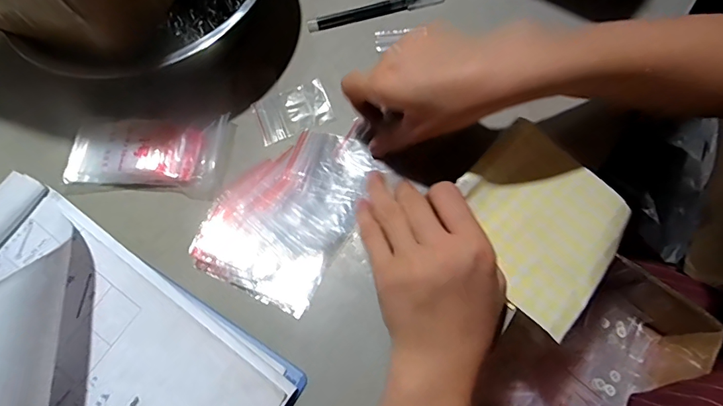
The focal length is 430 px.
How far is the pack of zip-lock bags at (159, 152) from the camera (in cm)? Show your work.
Edge pixels: (70, 150), (228, 159)
Physical span: about 14.3 cm
Apparent span = sqrt((228 - 70)^2 + (159 - 150)^2) = 158 px
Depth = focal length * physical span / apparent span = 430 * 14.3 / 158 = 38.9 cm
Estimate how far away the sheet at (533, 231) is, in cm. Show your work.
Edge pixels: (461, 176), (596, 289)
Physical span: about 13.5 cm
Apparent span = sqrt((596 - 461)^2 + (289 - 176)^2) = 176 px
Depth = focal length * physical span / apparent span = 430 * 13.5 / 176 = 33.0 cm
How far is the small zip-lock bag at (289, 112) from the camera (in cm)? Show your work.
Edge pixels: (259, 125), (328, 97)
Physical span: about 6.9 cm
Apparent span = sqrt((328 - 259)^2 + (125 - 97)^2) = 74 px
Depth = focal length * physical span / apparent span = 430 * 6.9 / 74 = 40.1 cm
